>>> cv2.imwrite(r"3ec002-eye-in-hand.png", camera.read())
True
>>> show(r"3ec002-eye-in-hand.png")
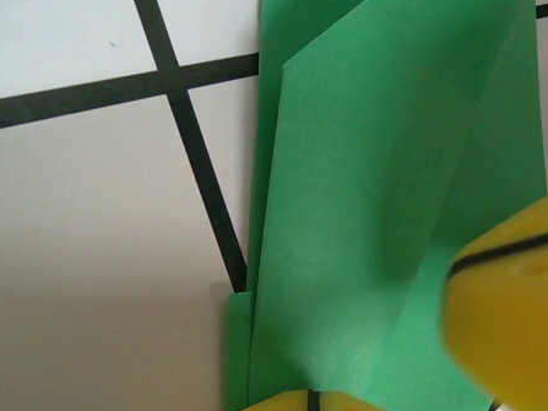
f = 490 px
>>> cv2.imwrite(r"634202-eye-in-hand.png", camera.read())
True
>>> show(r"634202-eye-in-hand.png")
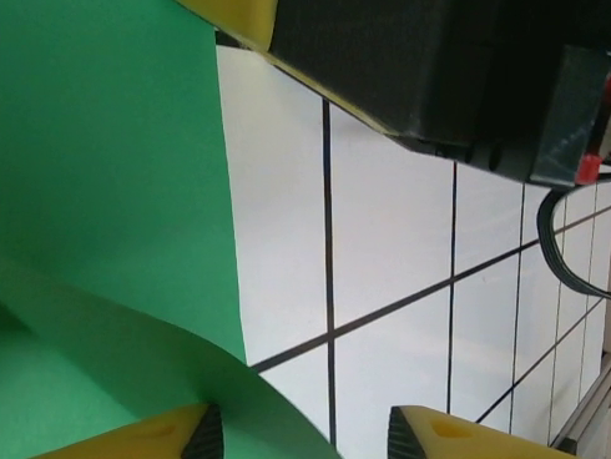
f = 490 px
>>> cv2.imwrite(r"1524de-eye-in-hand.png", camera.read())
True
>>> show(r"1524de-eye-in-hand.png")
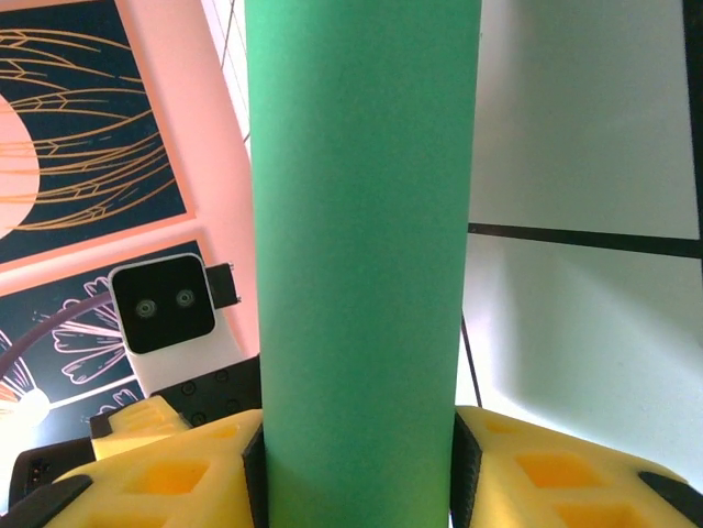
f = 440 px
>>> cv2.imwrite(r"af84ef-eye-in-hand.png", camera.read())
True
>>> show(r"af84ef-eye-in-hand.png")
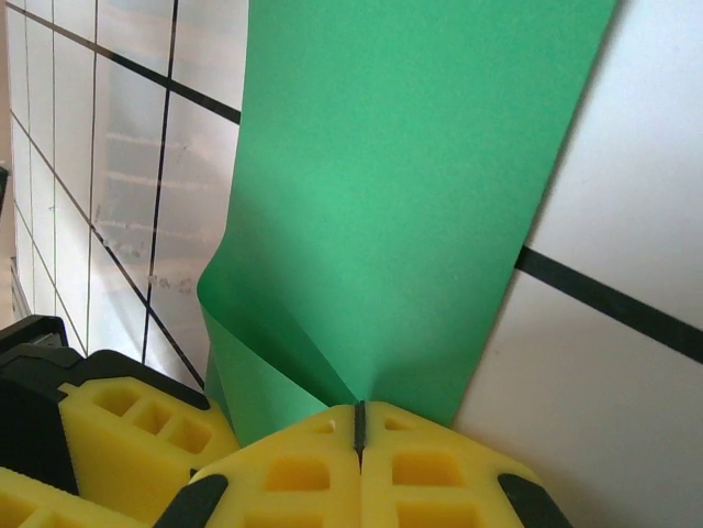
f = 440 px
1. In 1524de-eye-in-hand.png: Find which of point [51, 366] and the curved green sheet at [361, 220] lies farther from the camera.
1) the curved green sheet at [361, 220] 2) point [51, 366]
2
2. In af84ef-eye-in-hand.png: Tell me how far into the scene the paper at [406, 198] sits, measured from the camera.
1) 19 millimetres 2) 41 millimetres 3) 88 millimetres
3
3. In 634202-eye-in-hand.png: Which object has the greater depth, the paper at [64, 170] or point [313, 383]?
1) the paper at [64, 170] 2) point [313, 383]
2
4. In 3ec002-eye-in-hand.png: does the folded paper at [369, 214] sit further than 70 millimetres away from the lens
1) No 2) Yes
2
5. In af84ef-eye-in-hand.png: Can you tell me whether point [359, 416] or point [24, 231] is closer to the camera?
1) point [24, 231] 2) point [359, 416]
2
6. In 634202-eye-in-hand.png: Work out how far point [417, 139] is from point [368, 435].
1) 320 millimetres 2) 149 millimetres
2
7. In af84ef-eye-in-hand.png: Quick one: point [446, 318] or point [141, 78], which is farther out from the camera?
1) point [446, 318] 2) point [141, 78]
2
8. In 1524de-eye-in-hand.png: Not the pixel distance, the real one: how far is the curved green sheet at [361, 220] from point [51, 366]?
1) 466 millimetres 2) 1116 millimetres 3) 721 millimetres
3
